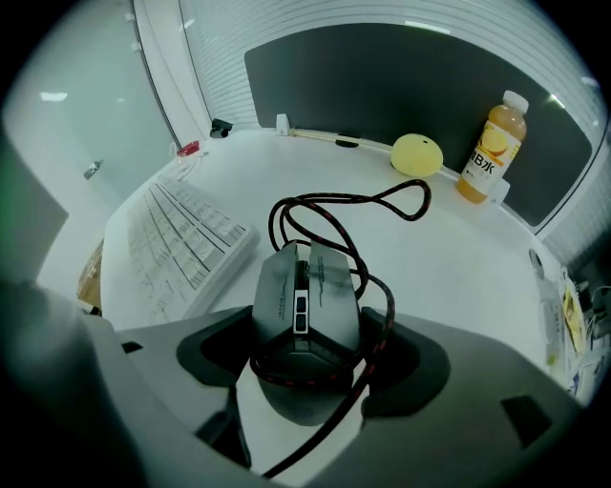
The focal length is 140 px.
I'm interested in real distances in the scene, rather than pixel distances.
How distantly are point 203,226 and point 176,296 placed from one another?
6.8 centimetres

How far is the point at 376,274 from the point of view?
4.57 inches

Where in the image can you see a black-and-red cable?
(382, 200)

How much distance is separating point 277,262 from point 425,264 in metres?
0.139

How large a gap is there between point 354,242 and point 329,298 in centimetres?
6.5

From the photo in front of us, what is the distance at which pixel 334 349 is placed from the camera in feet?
0.241

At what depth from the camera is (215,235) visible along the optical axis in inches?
4.50

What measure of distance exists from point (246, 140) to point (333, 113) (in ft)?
0.835

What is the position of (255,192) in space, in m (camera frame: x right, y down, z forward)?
(-0.072, -0.069, 0.194)

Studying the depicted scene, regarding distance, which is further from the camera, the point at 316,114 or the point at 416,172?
the point at 316,114

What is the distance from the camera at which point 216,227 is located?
0.392 feet

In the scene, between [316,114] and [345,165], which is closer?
[345,165]

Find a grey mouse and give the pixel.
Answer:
(306,315)

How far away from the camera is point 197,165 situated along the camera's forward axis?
0.982 feet

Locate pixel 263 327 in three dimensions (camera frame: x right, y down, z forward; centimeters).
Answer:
(-2.7, 5.6, 8.2)

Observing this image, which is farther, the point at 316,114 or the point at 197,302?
the point at 316,114

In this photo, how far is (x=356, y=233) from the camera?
14.1cm

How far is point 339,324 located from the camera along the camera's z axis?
8.0 cm

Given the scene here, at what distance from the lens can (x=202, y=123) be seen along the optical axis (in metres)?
0.476
